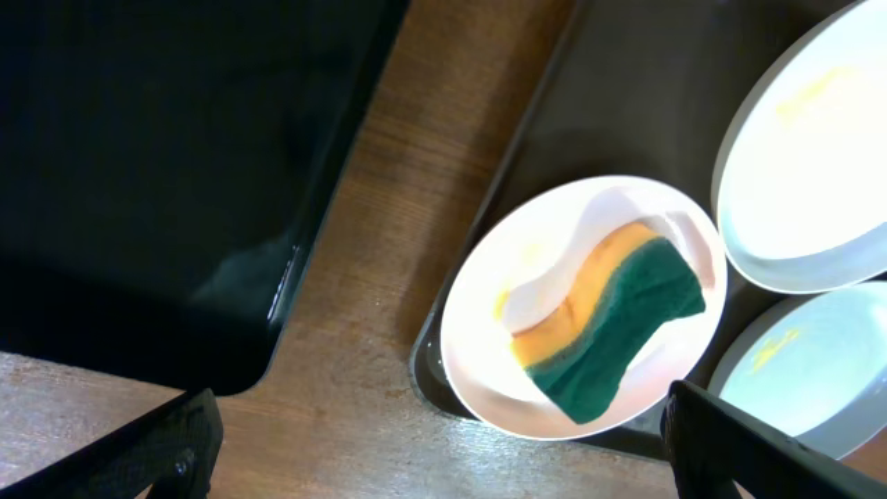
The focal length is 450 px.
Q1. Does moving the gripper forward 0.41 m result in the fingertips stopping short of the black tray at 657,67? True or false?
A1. False.

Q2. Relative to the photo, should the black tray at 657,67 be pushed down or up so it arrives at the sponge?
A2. down

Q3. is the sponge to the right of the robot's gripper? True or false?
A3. True.

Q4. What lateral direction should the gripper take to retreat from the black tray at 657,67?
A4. left

